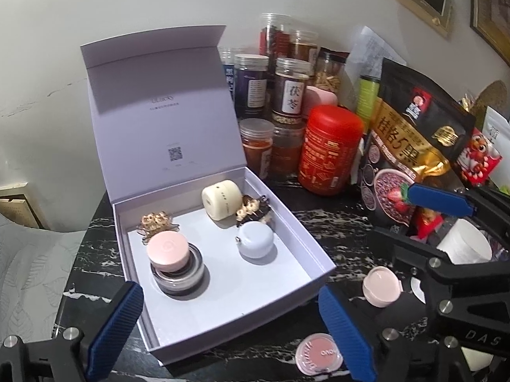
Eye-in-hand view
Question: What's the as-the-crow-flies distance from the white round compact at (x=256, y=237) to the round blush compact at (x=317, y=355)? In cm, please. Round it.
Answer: ~17cm

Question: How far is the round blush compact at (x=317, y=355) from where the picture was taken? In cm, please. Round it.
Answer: ~22cm

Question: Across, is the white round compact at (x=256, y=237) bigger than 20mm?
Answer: yes

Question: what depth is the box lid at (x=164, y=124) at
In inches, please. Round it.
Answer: ~13in

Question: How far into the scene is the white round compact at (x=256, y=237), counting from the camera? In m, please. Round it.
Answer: ~0.31m

